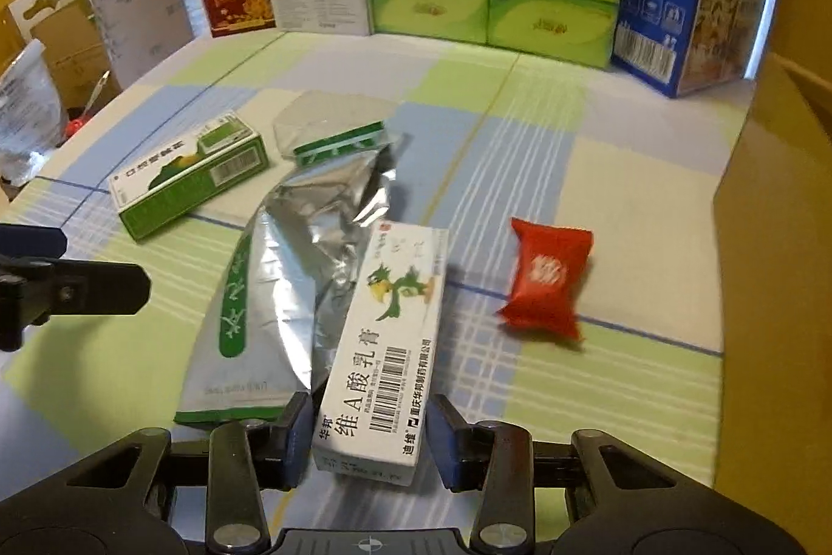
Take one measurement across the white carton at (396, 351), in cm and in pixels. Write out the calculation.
Physical size: about 3.0 cm
Endpoints: (339, 341), (433, 359)
Size in pixels = sqrt((433 - 339)^2 + (359 - 341)^2) = 96 px
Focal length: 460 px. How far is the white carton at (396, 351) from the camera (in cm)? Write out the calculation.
Depth = focal length * physical size / size in pixels = 460 * 3.0 / 96 = 14.4 cm
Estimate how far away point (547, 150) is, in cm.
30.8
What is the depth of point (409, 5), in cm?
42.1
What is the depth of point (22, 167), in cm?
82.0
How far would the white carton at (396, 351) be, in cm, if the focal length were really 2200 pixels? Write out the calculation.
Depth = focal length * physical size / size in pixels = 2200 * 3.0 / 96 = 68.8 cm
